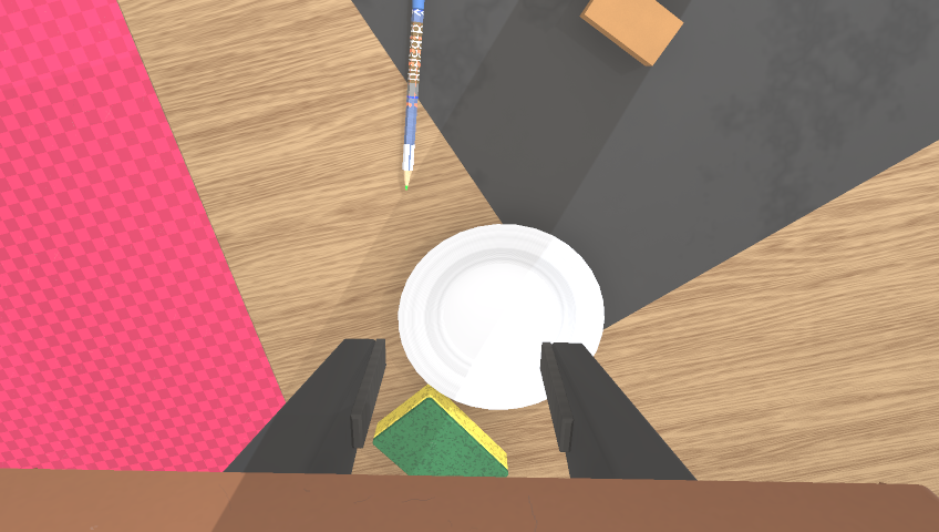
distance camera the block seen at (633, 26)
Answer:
The block seen at (633, 26) is at a depth of 14.1 inches.
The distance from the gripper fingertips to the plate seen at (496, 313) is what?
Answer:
From the fingertips, the distance to the plate seen at (496, 313) comes to 13.0 inches.
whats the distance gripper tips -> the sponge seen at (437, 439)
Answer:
The gap from the gripper tips to the sponge seen at (437, 439) is around 14.6 inches.
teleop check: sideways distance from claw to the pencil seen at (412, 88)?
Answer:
The lateral offset of the pencil seen at (412, 88) from the gripper fingertips is 1.5 inches to the left.
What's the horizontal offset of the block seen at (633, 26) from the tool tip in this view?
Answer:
To be in line with the block seen at (633, 26), the fingertips should slide 4.4 inches to the right.
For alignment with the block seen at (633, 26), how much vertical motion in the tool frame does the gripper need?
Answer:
In the end effector frame, the vertical misalignment between the approach axis and the block seen at (633, 26) is 3.4 inches up.
